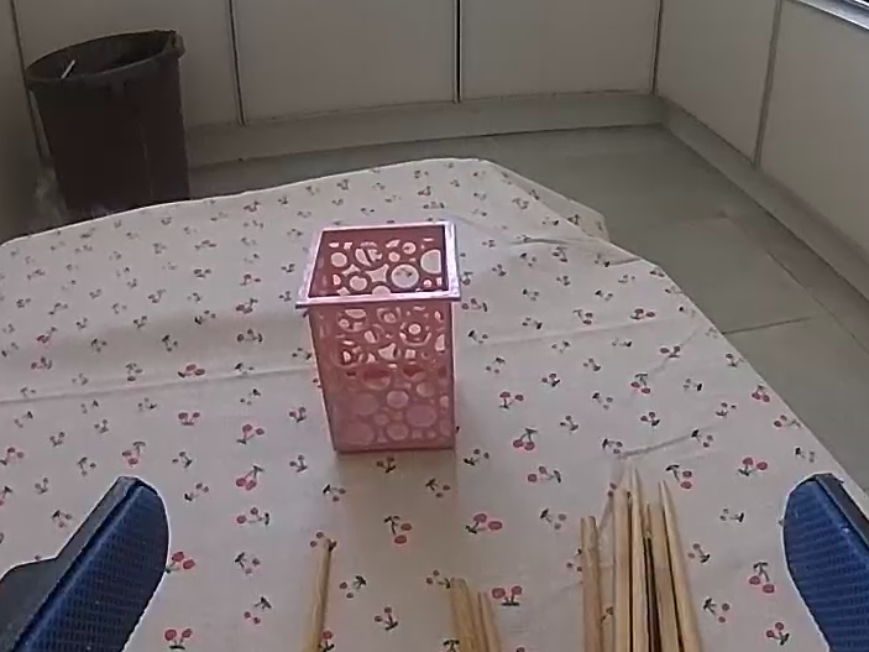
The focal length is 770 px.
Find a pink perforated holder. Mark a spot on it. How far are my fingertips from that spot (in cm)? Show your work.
Where the fingertips would meet: pixel (477, 474), depth ≈ 13.1 cm
Pink perforated holder: pixel (387, 363), depth ≈ 37.7 cm
Forward = object depth - fingertip depth = 37.7 - 13.1 = 24.6 cm
Right of the fingertips ≈ -4.5 cm
Down from the fingertips ≈ 0.9 cm
Distance = sqrt(forward^2 + right^2 + down^2) = sqrt(24.6^2 + (-4.5)^2 + 0.9^2) = 25.0 cm
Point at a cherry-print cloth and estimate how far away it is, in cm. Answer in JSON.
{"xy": [146, 345], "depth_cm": 47.7}
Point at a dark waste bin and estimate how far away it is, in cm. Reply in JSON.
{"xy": [111, 105], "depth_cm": 97.3}
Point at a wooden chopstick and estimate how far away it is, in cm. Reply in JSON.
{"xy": [310, 647], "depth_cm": 29.7}
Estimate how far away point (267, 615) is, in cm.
31.3
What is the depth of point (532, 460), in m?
0.402
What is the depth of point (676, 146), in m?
1.471
